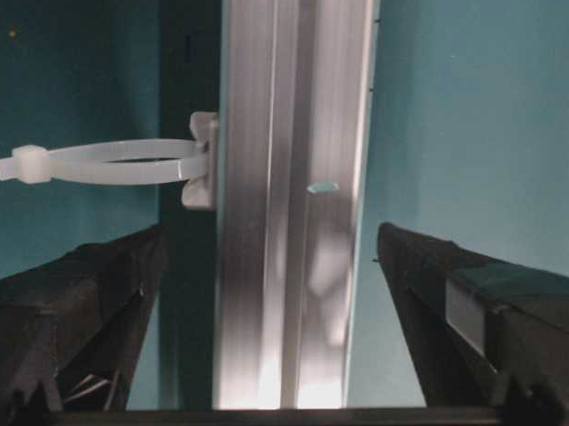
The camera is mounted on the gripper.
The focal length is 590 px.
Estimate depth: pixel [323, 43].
4.7in from the camera.
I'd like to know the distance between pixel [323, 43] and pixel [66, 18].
Roughly 3.3in in a straight line.
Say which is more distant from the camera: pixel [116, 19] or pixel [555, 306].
It's pixel [116, 19].
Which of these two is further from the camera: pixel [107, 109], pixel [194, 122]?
It's pixel [107, 109].
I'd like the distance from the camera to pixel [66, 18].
6.4in, roughly.
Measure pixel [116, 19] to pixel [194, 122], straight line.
2.0in
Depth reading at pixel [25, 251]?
The depth is 7.1in.
